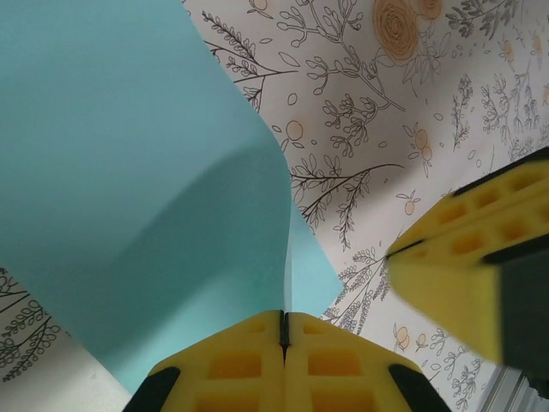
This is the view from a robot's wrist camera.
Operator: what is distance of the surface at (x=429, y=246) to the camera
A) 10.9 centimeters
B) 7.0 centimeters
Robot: A
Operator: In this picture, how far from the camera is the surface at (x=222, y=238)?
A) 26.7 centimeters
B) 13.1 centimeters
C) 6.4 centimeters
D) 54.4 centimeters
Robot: B
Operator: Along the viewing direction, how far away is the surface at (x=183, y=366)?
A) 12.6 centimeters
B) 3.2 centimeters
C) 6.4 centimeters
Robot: C
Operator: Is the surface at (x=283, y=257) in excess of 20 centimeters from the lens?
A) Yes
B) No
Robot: B
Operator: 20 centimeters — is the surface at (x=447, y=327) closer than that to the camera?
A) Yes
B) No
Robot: A
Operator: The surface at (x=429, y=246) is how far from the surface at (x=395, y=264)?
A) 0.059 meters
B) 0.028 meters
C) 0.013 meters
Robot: C
